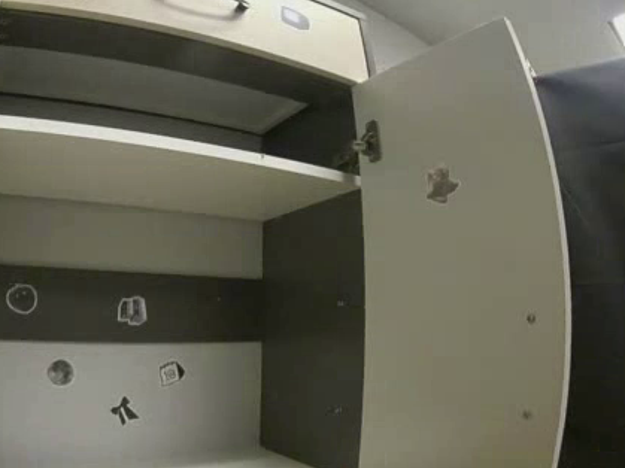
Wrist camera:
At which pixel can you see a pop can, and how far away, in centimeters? Pop can not found.
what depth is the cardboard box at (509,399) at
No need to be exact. Not in the image.
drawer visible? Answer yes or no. Yes.
